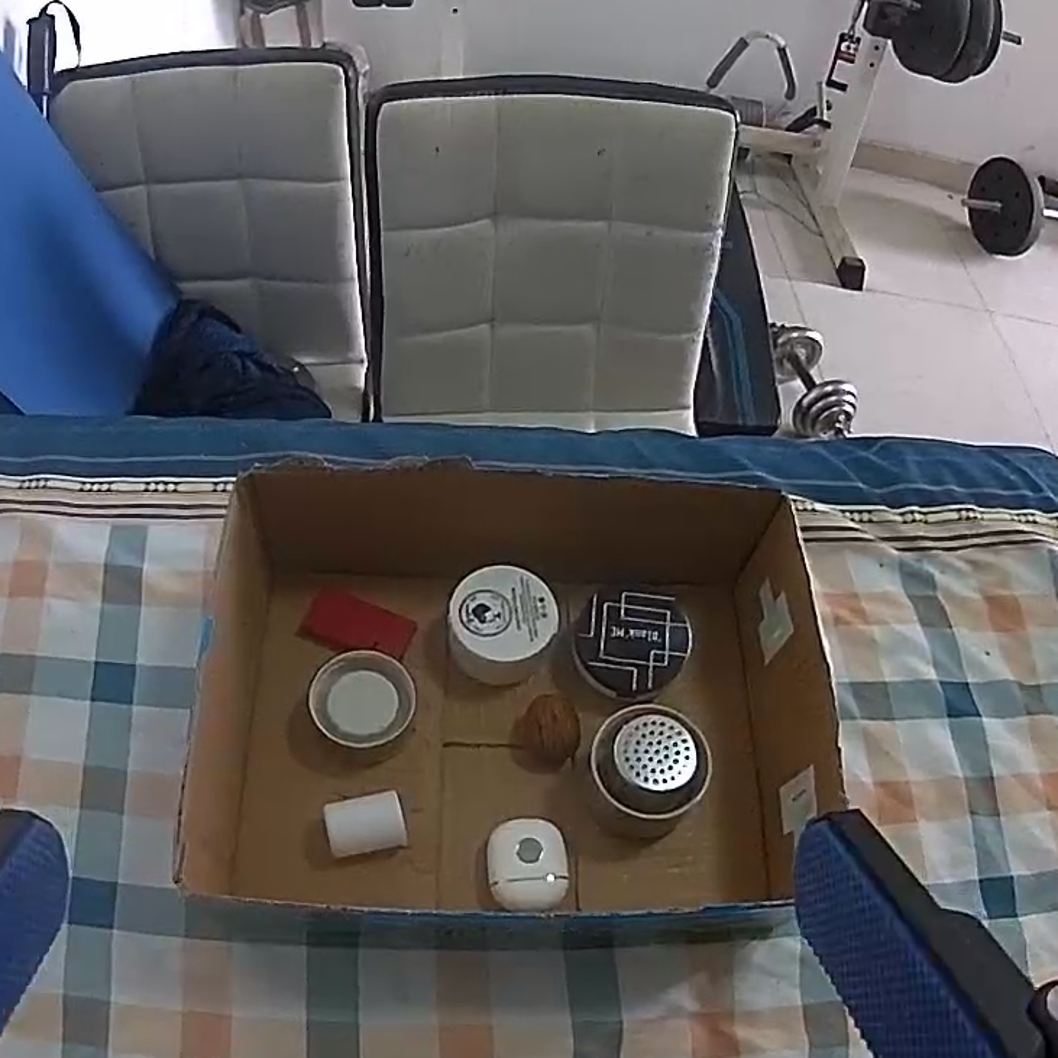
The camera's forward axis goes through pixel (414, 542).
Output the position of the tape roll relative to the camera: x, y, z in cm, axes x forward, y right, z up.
(52.2, -3.8, -8.7)
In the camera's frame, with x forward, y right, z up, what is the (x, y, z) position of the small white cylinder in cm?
(47.7, -3.3, -14.9)
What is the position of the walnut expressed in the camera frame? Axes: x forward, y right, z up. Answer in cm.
(52.1, 7.2, -10.5)
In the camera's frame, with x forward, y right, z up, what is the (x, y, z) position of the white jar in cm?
(54.1, 4.8, -3.9)
